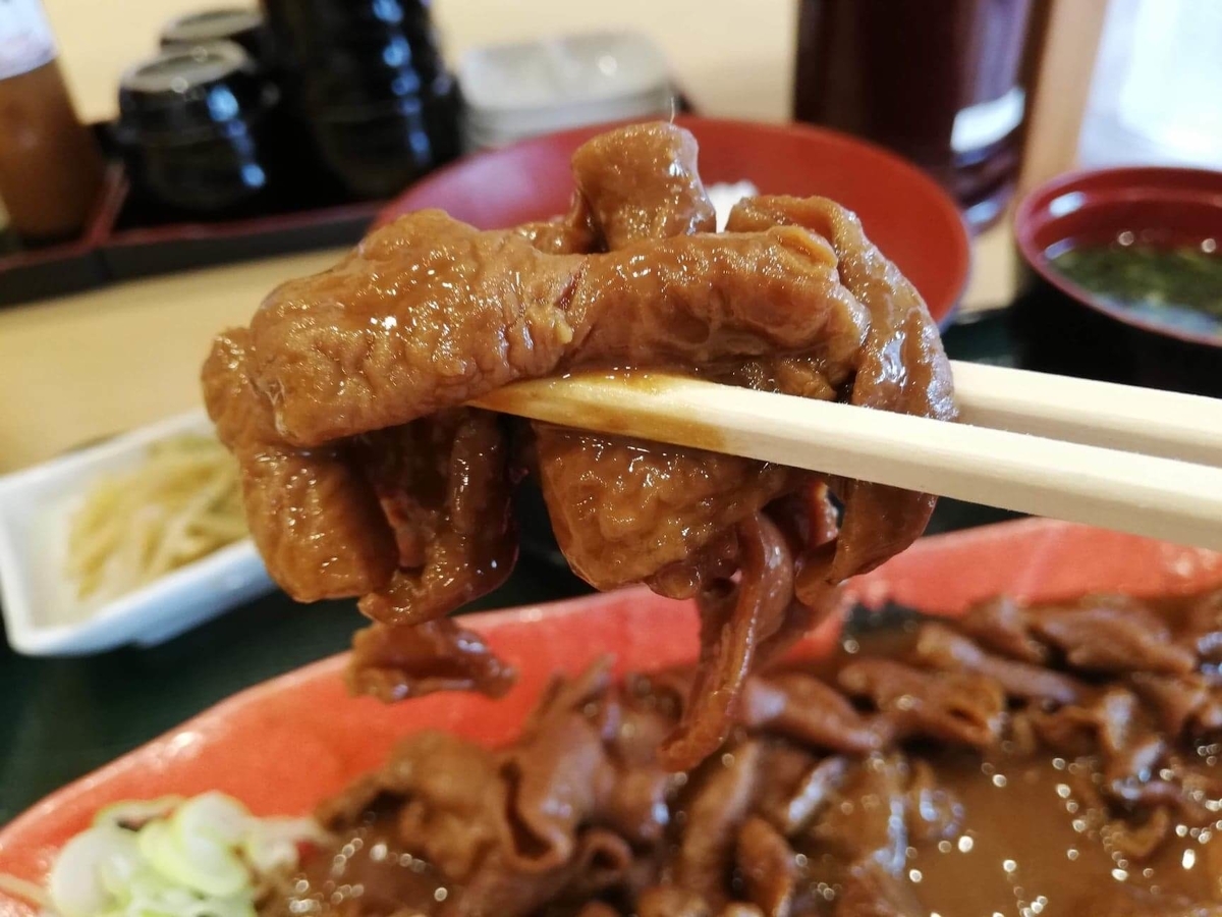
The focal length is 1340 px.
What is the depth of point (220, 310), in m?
0.328
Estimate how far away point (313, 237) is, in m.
0.334
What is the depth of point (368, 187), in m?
0.339
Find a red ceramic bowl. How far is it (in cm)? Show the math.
Pixel: (731, 157)
Edge pixels: (389, 206), (955, 210)
Size in pixels = sqrt((955 - 389)^2 + (210 - 206)^2) = 566 px
Real size ≈ 12.1 cm
Distance from the camera = focal length * real size / size in pixels = 1340 * 12.1 / 566 = 28.6 cm
